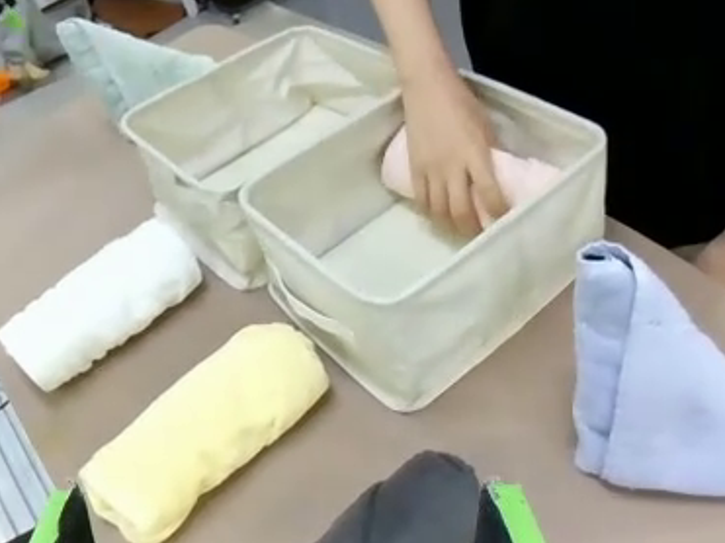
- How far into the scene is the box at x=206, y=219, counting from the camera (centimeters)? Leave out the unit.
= 70.2
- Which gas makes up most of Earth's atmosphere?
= Nitrogen
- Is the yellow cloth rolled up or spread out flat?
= Rolled up
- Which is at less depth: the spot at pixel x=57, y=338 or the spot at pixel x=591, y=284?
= spot at pixel x=591, y=284
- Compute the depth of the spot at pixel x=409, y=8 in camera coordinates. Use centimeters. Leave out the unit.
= 67.3
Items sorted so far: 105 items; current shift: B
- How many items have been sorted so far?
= 105 items
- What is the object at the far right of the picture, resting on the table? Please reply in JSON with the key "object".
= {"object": "folded light blue cloth"}
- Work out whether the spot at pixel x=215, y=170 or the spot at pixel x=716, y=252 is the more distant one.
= spot at pixel x=215, y=170
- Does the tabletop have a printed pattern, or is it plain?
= It's plain
